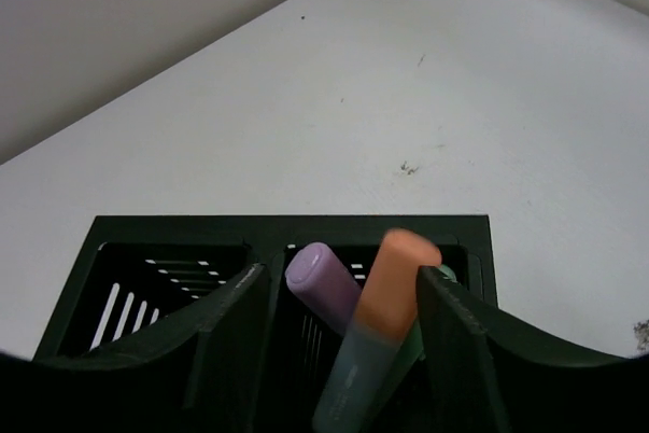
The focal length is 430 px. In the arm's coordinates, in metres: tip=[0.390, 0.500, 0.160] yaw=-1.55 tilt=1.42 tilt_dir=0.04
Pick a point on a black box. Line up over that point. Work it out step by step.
Black box: pixel (291, 223)
Spot straight below the gripper: (352, 307)
Gap right in the image ≈ -0.025 m
Gap up in the image ≈ 0.035 m
Image right, in the arm's axes = (cos(yaw), sin(yaw)) = (cos(-1.55), sin(-1.55)) = (0.021, -1.000)
Image up, in the arm's axes = (-sin(yaw), cos(yaw)) = (1.000, 0.021)
Move = gap right * image right + gap up * image up = -0.025 * (0.021, -1.000) + 0.035 * (1.000, 0.021) = (0.034, 0.026) m
Target = tip + move = (0.390, 0.500) + (0.034, 0.026) = (0.424, 0.526) m
Distance to move = sqrt(0.034^2 + 0.026^2) = 0.043 m
Lined up before moving (within 0.02 m)? 0.043 >= 0.02, so no
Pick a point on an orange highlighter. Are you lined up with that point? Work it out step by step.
Orange highlighter: pixel (393, 281)
Spot straight below the gripper: (352, 307)
Gap right in the image ≈ 0.018 m
Gap up in the image ≈ 0.001 m
Image right, in the arm's axes = (cos(yaw), sin(yaw)) = (cos(-1.55), sin(-1.55)) = (0.021, -1.000)
Image up, in the arm's axes = (-sin(yaw), cos(yaw)) = (1.000, 0.021)
Move = gap right * image right + gap up * image up = 0.018 * (0.021, -1.000) + 0.001 * (1.000, 0.021) = (0.001, -0.018) m
Target = tip + move = (0.390, 0.500) + (0.001, -0.018) = (0.391, 0.482) m
Distance to move = sqrt(0.001^2 + (-0.018)^2) = 0.018 m
Lined up (within 0.02 m)? 0.018 < 0.02, so yes
